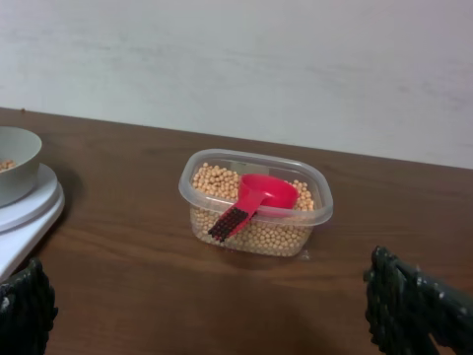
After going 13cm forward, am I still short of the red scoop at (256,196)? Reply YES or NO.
YES.
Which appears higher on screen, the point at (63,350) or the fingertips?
The fingertips.
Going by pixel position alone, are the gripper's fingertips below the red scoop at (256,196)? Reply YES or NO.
YES.
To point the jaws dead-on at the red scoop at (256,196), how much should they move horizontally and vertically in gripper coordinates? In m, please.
0.052 to the right and 0.076 down
